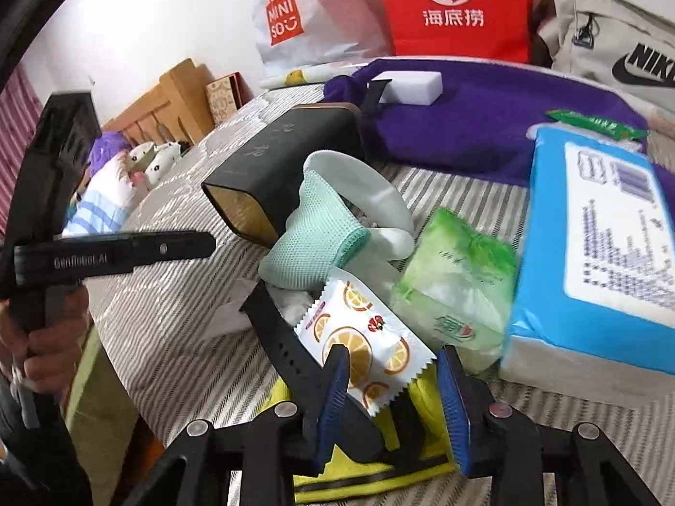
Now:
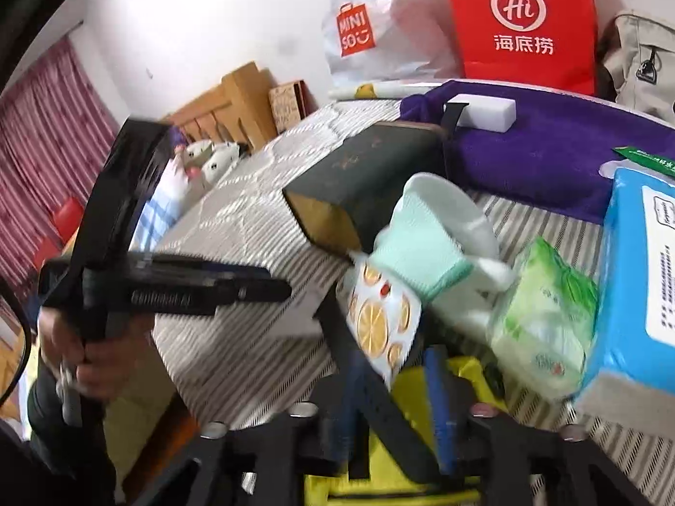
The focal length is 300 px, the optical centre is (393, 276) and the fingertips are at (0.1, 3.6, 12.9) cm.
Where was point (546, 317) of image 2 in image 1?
[448, 279]
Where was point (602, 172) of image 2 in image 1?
[529, 135]
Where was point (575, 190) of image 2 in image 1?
[499, 155]
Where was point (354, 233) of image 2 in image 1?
[265, 218]
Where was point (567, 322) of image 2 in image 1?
[476, 284]
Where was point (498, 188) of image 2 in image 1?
[419, 160]
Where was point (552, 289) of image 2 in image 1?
[455, 252]
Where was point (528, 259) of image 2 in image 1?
[433, 224]
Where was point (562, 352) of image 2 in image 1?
[474, 315]
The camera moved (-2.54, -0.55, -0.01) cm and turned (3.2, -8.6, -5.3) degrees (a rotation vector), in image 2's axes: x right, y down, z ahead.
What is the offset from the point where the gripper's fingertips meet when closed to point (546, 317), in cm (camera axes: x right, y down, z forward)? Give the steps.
Same point in image 1: (448, 279)
Lens distortion: too large to triangulate
Depth by eye ≈ 12.4 cm
Right of the camera ≈ 7.0 cm
Down from the camera ≈ 1.9 cm
From the fingertips = (right, down, depth) − fingertips = (7.0, 1.9, 12.4) − (0.1, 3.6, 12.9) = (6.9, -1.7, -0.5) cm
Would the fingertips close on that exact spot? no
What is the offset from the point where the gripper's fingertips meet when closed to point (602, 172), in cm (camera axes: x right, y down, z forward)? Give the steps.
Same point in image 1: (529, 135)
Lens distortion: too large to triangulate
Depth by eye ≈ 21.7 cm
Right of the camera ≈ 19.5 cm
Down from the camera ≈ -9.7 cm
From the fingertips = (right, down, depth) − fingertips = (19.5, -9.7, 21.7) − (0.1, 3.6, 12.9) = (19.4, -13.3, 8.8) cm
Would the fingertips close on that exact spot? no
